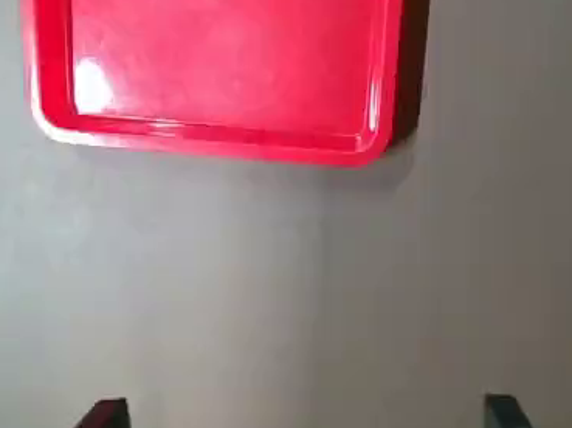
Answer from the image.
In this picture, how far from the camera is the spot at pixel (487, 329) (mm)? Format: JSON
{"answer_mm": 563}
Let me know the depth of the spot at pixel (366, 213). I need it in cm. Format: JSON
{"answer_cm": 55.7}
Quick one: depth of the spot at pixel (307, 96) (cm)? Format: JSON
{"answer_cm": 53.7}
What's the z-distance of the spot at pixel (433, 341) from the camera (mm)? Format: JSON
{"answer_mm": 577}
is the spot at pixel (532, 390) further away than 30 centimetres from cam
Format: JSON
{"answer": true}
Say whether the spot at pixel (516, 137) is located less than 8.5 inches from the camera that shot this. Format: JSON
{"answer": false}
